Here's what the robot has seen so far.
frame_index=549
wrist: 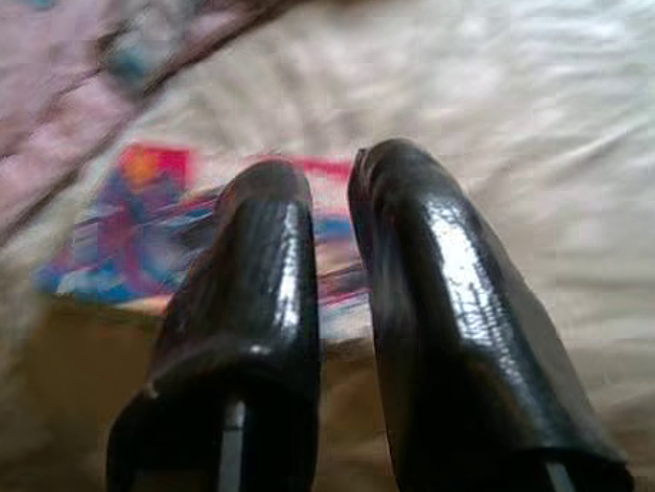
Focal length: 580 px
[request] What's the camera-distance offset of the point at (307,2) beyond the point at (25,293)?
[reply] 0.235 m, approximately.
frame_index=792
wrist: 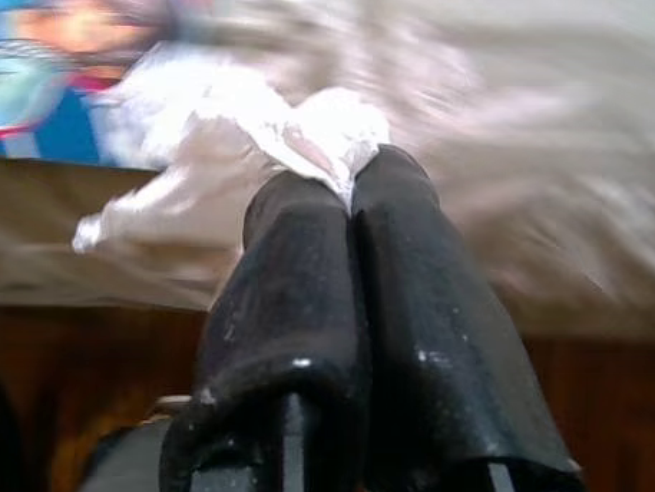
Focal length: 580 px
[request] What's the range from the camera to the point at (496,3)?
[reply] 0.258 m, roughly.
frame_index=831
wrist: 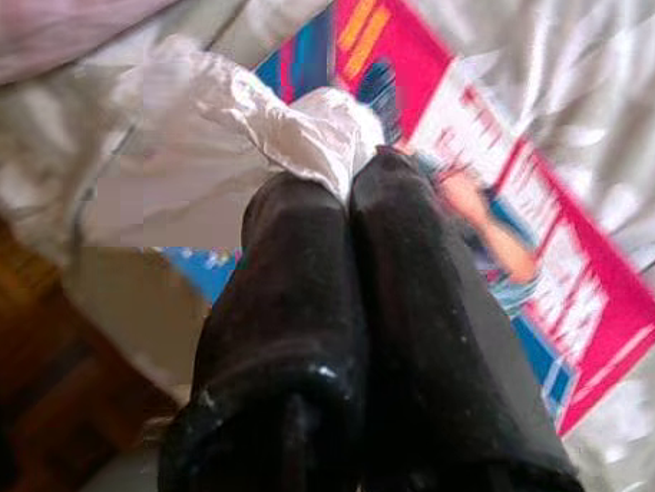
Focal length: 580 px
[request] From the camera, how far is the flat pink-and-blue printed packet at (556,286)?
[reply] Somewhere near 0.253 m.
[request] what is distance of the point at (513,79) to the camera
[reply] It's 0.257 m away.
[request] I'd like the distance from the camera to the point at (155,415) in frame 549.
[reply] It's about 0.076 m away.
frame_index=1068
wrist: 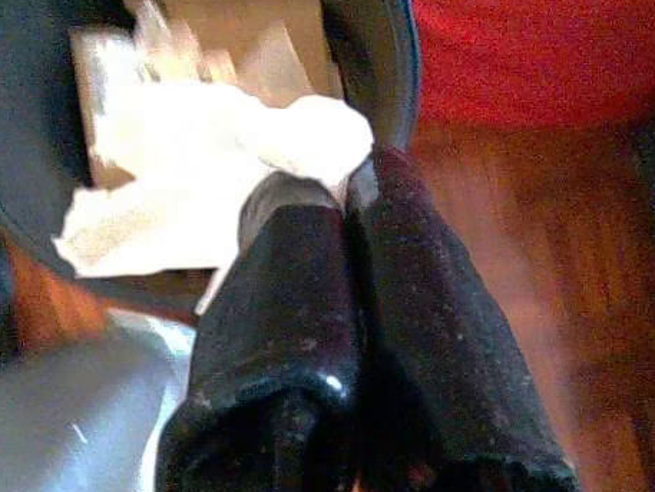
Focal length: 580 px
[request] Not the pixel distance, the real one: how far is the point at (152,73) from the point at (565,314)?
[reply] 0.516 m
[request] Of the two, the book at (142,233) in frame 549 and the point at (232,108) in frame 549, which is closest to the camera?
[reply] It looks like the book at (142,233) in frame 549 is nearer.
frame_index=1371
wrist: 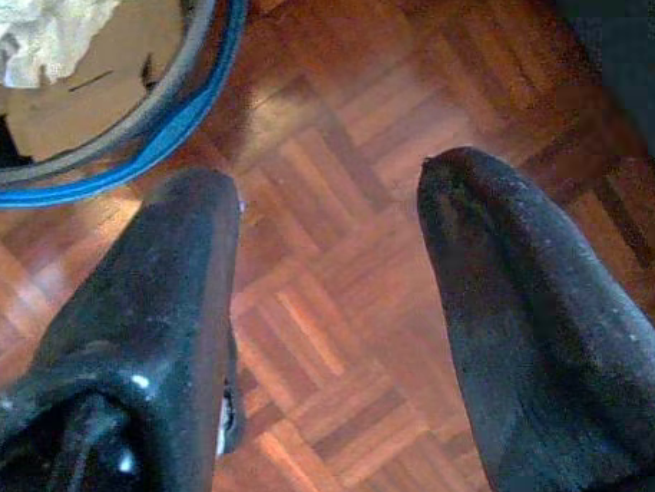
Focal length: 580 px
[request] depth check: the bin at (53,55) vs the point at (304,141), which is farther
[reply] Looks like the point at (304,141).
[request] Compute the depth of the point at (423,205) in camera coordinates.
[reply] 0.100 m or so.
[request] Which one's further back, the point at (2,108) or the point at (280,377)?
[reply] I'd go with the point at (280,377).
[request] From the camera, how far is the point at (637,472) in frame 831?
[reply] Roughly 0.272 m.
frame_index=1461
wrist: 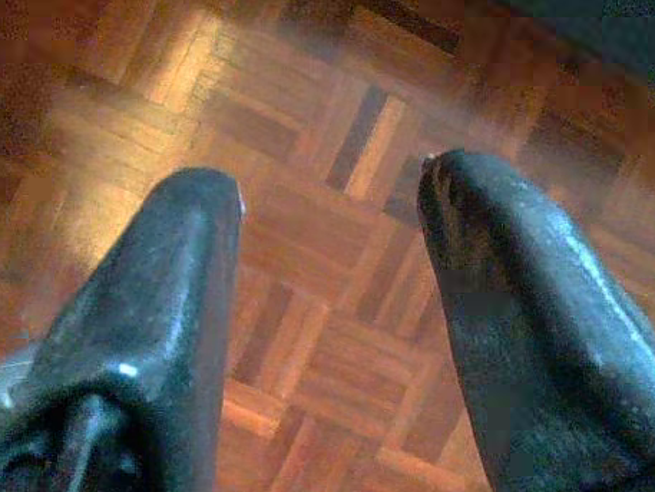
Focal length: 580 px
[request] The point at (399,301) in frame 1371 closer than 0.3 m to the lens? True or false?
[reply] False
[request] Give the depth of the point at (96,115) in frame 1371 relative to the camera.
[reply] The depth is 0.417 m.
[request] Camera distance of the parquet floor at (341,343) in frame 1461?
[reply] Maybe 0.677 m.
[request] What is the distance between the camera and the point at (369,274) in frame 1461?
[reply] 0.682 m.
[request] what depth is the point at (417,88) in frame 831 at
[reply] Depth: 0.245 m.
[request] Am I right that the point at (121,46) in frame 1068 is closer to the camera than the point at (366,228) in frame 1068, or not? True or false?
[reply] False
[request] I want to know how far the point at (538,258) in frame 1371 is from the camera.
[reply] Looks like 0.065 m.
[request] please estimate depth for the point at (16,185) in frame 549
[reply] 0.399 m.
